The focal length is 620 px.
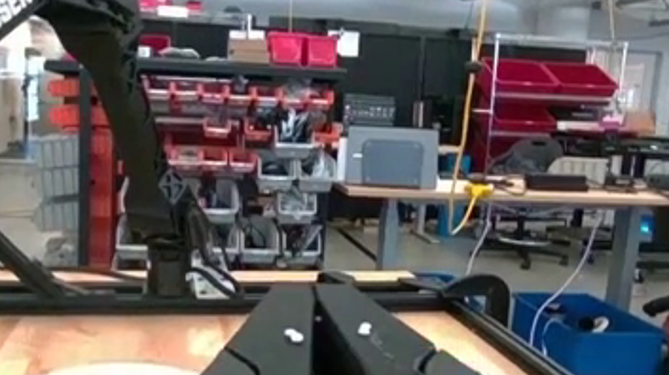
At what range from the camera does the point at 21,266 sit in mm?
660

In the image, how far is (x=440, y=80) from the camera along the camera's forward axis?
4.089 meters

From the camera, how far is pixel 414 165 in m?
2.379

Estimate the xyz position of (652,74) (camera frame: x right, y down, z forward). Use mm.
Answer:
(2564, -919, 5394)

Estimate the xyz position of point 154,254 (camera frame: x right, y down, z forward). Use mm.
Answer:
(-219, 82, 721)

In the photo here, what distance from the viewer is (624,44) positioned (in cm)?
524.1

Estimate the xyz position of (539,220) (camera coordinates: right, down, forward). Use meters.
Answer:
(1.322, 0.221, 4.256)

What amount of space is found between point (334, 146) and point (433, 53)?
1970 mm

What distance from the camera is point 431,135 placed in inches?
93.32

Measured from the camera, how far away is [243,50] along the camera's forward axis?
230.7cm

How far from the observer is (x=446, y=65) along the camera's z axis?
162.90 inches

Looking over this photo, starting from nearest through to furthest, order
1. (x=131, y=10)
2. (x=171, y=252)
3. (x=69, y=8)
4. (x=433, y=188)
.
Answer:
(x=69, y=8) < (x=131, y=10) < (x=171, y=252) < (x=433, y=188)

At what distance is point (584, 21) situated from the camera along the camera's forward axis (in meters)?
5.302

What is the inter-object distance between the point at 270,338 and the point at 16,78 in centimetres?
507.1

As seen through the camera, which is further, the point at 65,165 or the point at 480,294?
the point at 65,165

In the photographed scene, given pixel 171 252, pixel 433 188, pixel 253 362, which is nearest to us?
pixel 253 362

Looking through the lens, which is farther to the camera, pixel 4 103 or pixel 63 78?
pixel 4 103

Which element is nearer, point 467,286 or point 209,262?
point 209,262

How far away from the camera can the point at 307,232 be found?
2355 mm

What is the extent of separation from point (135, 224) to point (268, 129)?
1.566 m

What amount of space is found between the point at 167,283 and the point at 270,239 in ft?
5.161

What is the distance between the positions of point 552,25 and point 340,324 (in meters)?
5.629

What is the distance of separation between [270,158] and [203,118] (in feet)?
0.929
